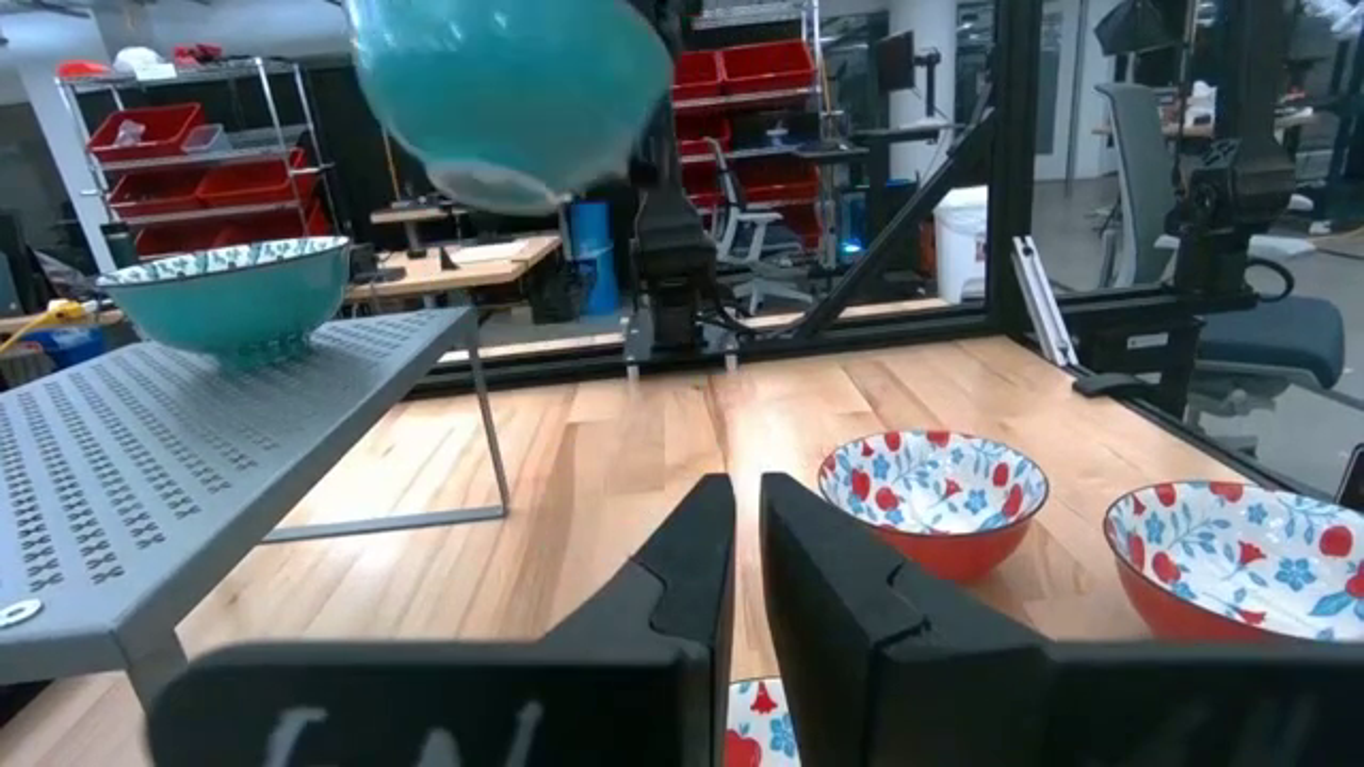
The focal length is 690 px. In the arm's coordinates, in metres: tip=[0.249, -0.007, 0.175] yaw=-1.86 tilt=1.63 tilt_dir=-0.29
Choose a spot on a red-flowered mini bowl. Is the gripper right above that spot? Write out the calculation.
Red-flowered mini bowl: at (945, 488)
Where the gripper would land: below the image
Gap right in the image ≈ 0.135 m
Gap up in the image ≈ 0.290 m
Image right, in the arm's axes = (cos(yaw), sin(yaw)) = (cos(-1.86), sin(-1.86)) = (-0.285, -0.958)
Image up, in the arm's axes = (-sin(yaw), cos(yaw)) = (0.958, -0.285)
Move = gap right × image right + gap up × image up = 0.135 × (-0.285, -0.958) + 0.290 × (0.958, -0.285) = (0.239, -0.212) m
Goal = tip + move = (0.249, -0.007) + (0.239, -0.212) = (0.488, -0.219) m
Distance to move = √(0.239² + (-0.212)²) = 0.319 m
Lined up (within 0.02 m)? 0.319 ≥ 0.02, so no
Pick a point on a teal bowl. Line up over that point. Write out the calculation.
Teal bowl: at (235, 301)
Where the gripper would land: below the image
Gap right in the image ≈ -0.230 m
Gap up in the image ≈ 0.230 m
Image right, in the arm's axes = (cos(yaw), sin(yaw)) = (cos(-1.86), sin(-1.86)) = (-0.285, -0.958)
Image up, in the arm's axes = (-sin(yaw), cos(yaw)) = (0.958, -0.285)
Move = gap right × image right + gap up × image up = -0.230 × (-0.285, -0.958) + 0.230 × (0.958, -0.285) = (0.286, 0.155) m
Goal = tip + move = (0.249, -0.007) + (0.286, 0.155) = (0.535, 0.148) m
Distance to move = √(0.286² + 0.155²) = 0.325 m
Lined up before the move (within 0.02 m)? 0.325 ≥ 0.02, so no
